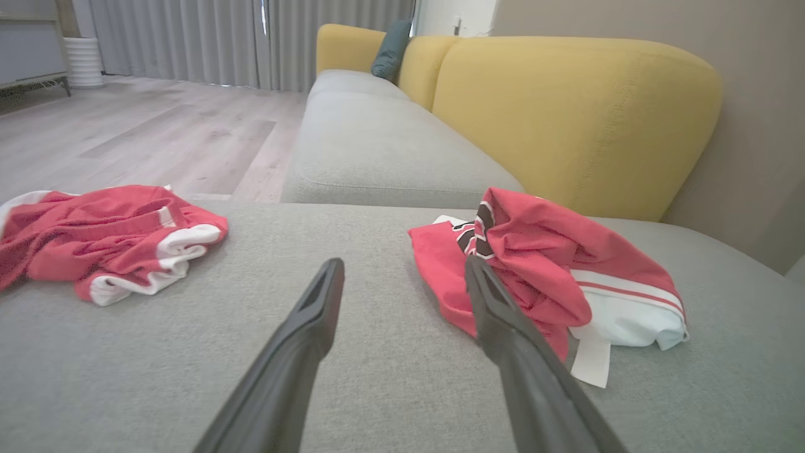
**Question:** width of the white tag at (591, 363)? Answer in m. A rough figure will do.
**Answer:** 0.03

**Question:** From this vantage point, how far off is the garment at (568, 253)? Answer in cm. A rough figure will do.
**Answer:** 24

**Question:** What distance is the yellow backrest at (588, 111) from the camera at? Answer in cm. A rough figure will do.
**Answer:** 62

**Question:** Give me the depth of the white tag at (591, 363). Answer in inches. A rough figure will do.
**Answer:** 10

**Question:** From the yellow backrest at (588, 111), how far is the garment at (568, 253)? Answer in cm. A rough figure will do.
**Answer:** 54

